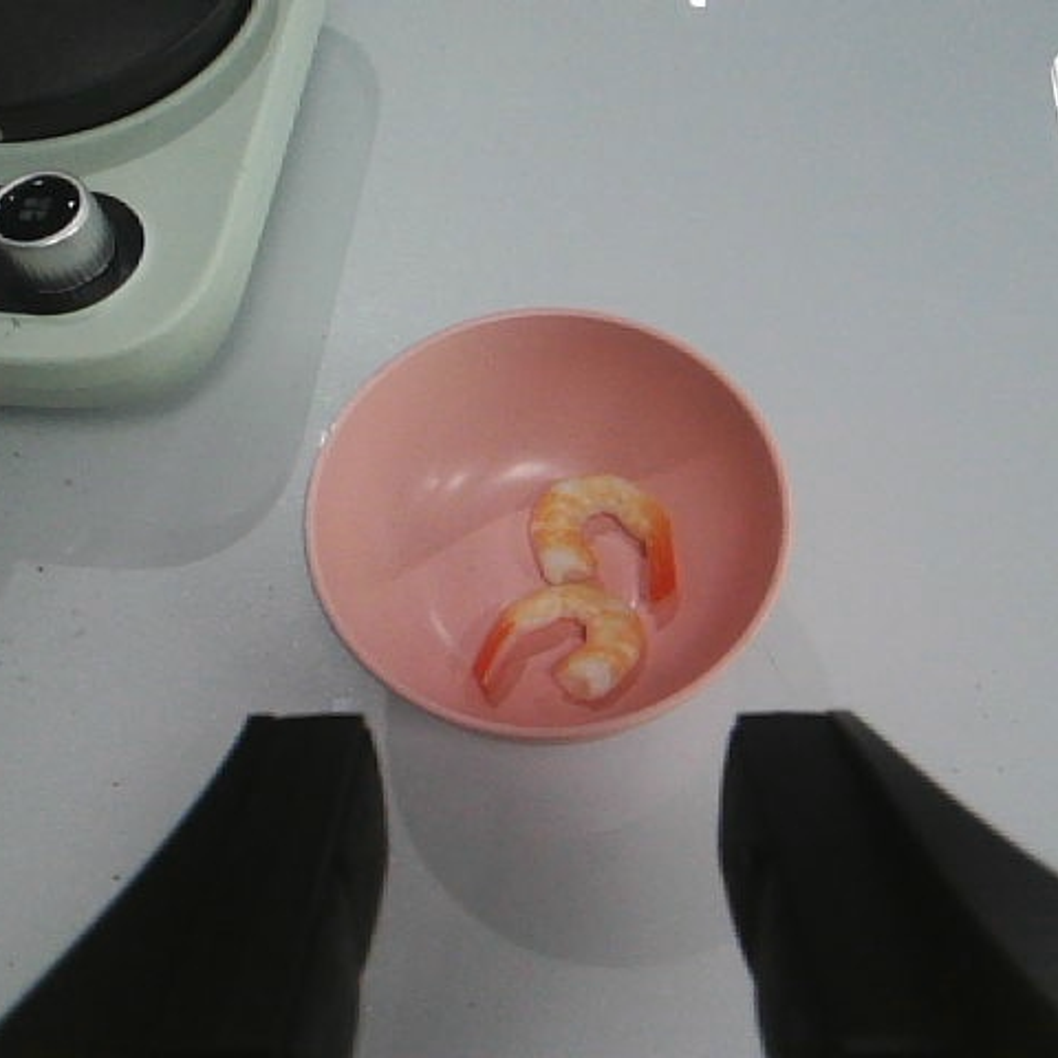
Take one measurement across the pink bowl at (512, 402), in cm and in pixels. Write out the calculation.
Actual size ≈ 13.3 cm
Edge pixels: (307, 525), (787, 525)
Size in pixels = 787 - 307 = 480 px
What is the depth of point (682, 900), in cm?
30.7
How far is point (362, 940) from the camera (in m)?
0.102
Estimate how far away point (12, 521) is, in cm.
37.1
